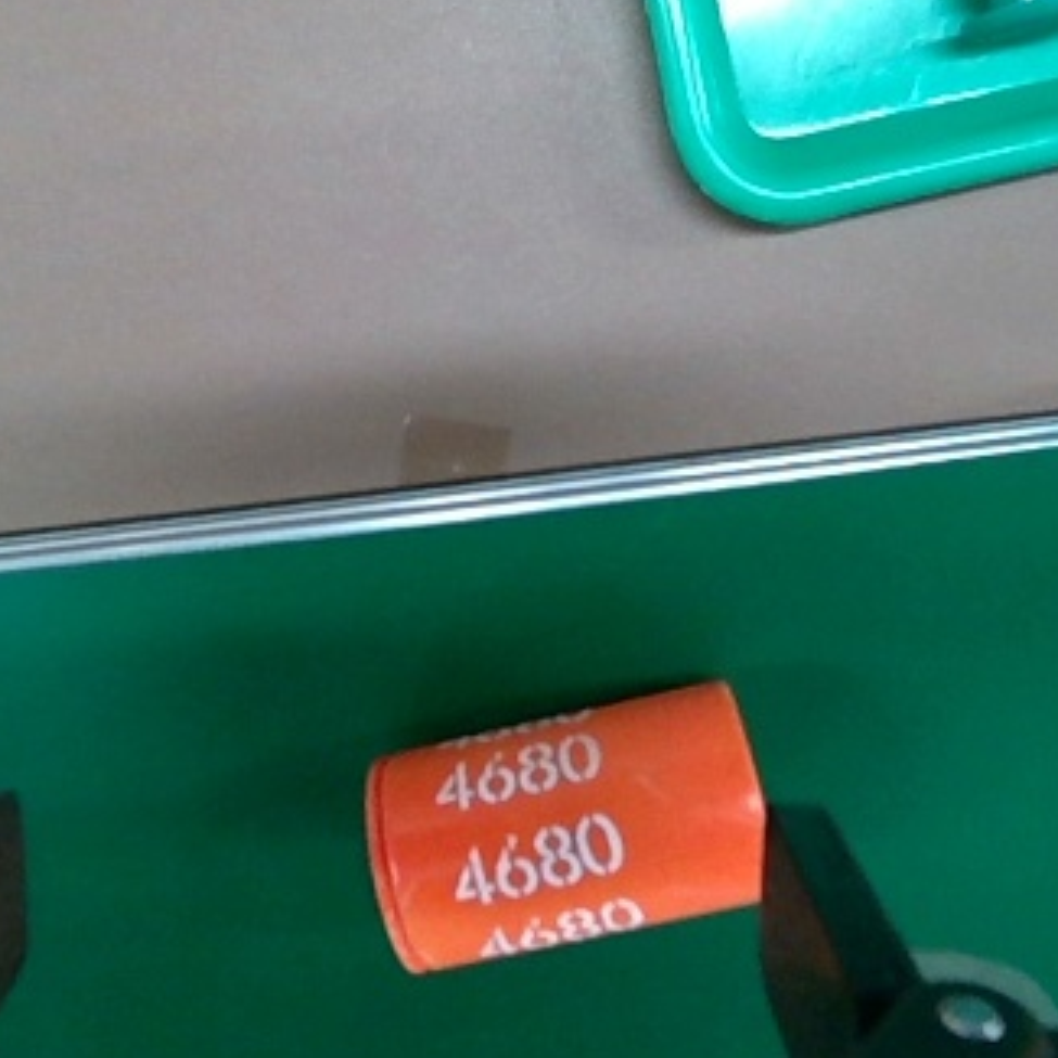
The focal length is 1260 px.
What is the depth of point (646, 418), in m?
0.349
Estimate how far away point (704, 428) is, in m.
0.348
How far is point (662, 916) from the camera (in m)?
0.255
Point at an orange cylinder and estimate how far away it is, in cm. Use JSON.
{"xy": [561, 828], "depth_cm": 25.2}
